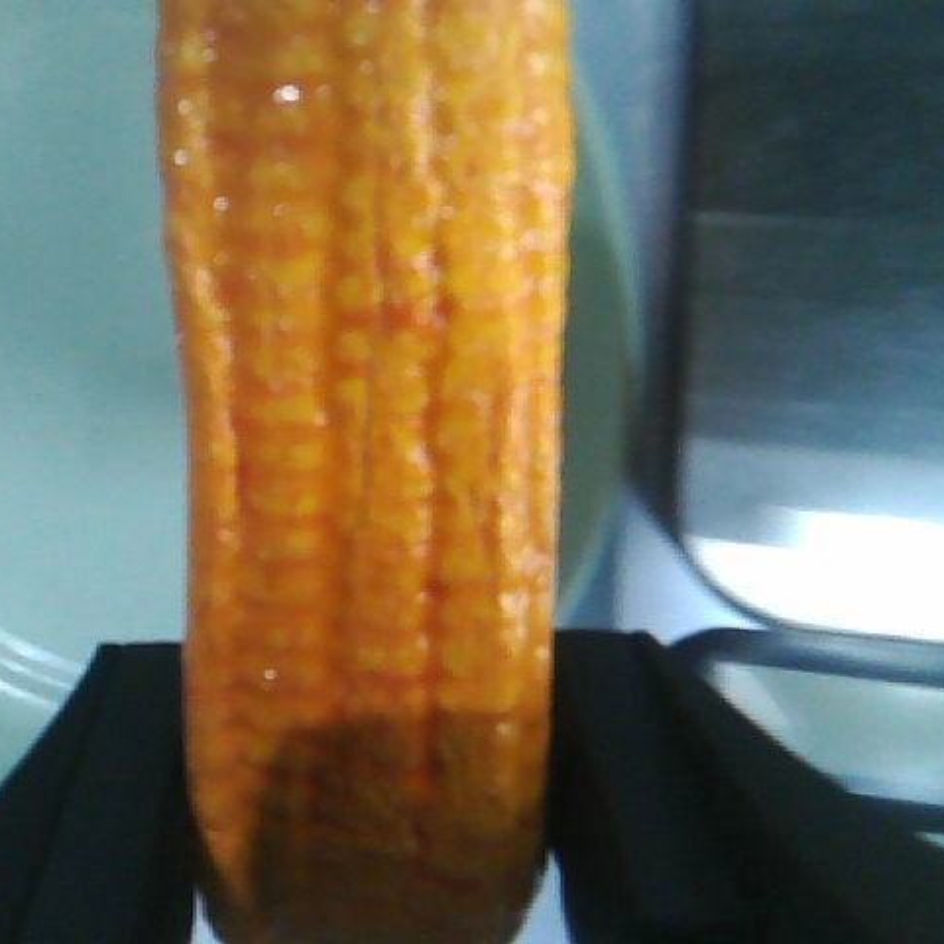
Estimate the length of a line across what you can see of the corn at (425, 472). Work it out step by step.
Physical size ~ 3.2 cm
Opposite edges: (191, 472), (557, 472)
Size in pixels = 557 - 191 = 366 px
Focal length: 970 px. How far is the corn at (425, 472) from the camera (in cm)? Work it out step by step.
Depth = focal length * physical size / size in pixels = 970 * 3.2 / 366 = 8.5 cm
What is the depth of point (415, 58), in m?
0.076
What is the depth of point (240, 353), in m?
0.081
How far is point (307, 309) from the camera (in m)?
0.080
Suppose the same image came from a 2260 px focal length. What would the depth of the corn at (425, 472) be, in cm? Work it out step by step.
Depth = focal length * physical size / size in pixels = 2260 * 3.2 / 366 = 19.8 cm
